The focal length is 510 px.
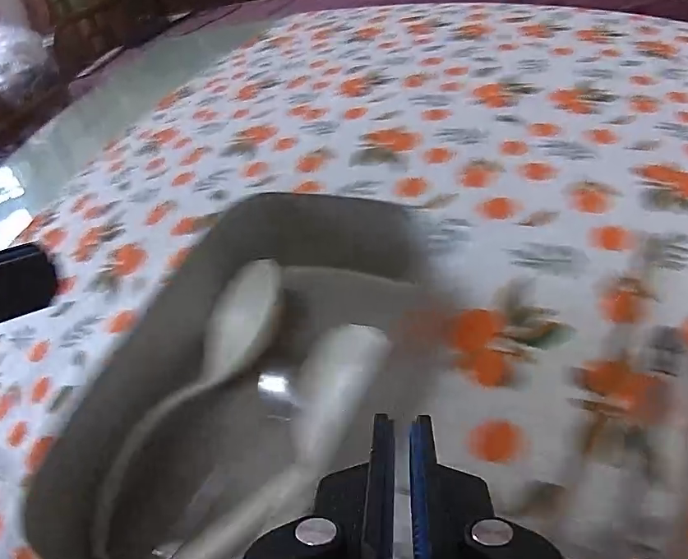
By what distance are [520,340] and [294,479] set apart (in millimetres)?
120

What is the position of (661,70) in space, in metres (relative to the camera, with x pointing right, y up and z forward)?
(0.286, 0.200, 0.373)

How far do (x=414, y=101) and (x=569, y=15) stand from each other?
0.279 metres

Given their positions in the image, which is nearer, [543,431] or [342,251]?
[543,431]

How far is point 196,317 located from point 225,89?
0.404 meters

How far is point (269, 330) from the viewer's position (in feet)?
0.832

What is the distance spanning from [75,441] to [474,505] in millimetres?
184

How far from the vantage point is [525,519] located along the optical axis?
16.8 centimetres

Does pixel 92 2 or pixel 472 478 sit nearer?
pixel 472 478

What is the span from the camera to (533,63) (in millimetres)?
423

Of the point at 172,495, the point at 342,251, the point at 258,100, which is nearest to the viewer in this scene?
the point at 172,495

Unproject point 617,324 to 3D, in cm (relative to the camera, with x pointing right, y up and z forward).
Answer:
(12.9, -2.0, 21.4)

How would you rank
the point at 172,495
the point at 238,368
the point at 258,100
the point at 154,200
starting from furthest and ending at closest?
the point at 258,100
the point at 154,200
the point at 238,368
the point at 172,495

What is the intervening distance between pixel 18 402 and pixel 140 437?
0.148m

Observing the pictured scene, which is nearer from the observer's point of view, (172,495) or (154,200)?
(172,495)

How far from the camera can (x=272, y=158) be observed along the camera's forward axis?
409 millimetres

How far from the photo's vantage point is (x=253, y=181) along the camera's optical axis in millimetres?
390

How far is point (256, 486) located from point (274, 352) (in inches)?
2.81

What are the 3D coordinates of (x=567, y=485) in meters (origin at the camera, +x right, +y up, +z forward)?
(0.086, -0.080, 0.171)

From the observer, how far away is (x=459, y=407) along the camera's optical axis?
0.210 metres

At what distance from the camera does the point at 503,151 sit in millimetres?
333

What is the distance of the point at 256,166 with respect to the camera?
40.6 cm

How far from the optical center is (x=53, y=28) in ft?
4.877
